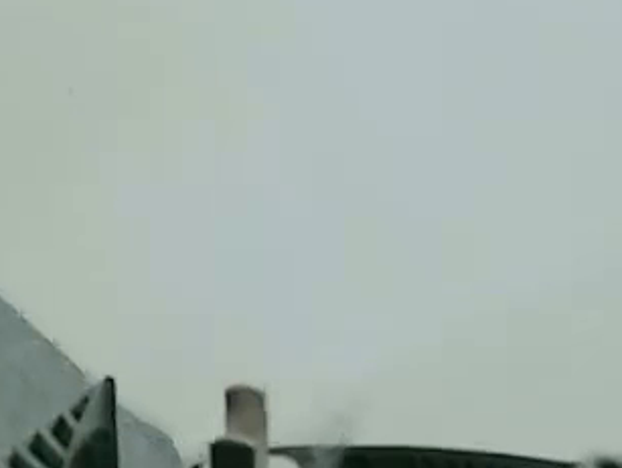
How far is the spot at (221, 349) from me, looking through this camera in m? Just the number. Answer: 0.733
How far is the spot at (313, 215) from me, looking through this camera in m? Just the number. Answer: 0.653
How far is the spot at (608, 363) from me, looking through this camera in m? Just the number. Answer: 0.751
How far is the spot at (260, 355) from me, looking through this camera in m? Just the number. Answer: 0.758
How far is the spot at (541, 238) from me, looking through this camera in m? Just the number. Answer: 0.763
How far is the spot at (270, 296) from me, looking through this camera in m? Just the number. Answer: 0.704
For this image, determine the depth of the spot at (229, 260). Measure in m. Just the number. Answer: 0.660
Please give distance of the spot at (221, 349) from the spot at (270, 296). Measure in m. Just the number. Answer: 0.067
